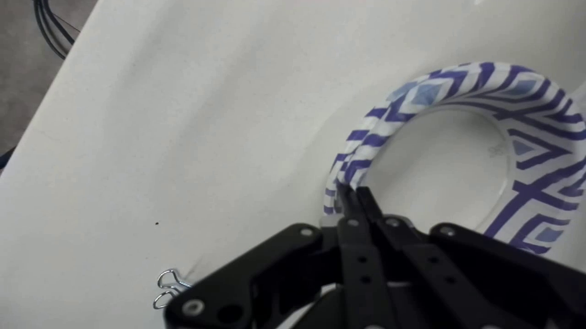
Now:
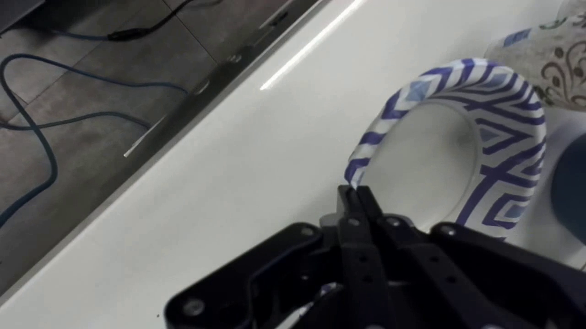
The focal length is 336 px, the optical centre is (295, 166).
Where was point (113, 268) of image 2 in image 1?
[83, 170]
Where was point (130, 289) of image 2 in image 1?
[112, 195]
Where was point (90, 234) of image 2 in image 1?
[38, 128]
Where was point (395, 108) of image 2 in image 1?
moved
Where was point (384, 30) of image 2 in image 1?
out of view
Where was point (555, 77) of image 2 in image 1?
out of view
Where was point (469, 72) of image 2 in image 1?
moved
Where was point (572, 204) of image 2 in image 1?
out of view
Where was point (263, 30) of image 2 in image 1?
out of view
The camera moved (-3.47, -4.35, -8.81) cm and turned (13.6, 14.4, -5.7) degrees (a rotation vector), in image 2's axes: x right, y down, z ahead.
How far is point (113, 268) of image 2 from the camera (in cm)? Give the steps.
Match in image 1: (83, 170)
Lens distortion: small
Without the rotation = (83, 170) rotated by (-13.6, -14.4, 5.7) degrees = (-73, 230)
Disparity in x = -73 - 113 = -186 px
Pixels from centre = -73 - 295 = -368 px
Depth = (focal length × move right - pixels from centre × move ahead) / disparity = (336 × (-3.47) - (-368) × (-8.81)) / (-186) = (-1165.92 - 3242.08) / (-186) = -4408 / (-186) = 23.7 cm
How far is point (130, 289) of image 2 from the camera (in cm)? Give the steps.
Match in image 1: (112, 195)
Lens distortion: small
Without the rotation = (112, 195) rotated by (-13.6, -14.4, 5.7) degrees = (-39, 265)
Disparity in x = -39 - 130 = -169 px
Pixels from centre = -39 - 295 = -334 px
Depth = (focal length × move right - pixels from centre × move ahead) / disparity = (336 × (-3.47) - (-334) × (-8.81)) / (-169) = (-1165.92 - 2942.54) / (-169) = -4108.46 / (-169) = 24.3 cm
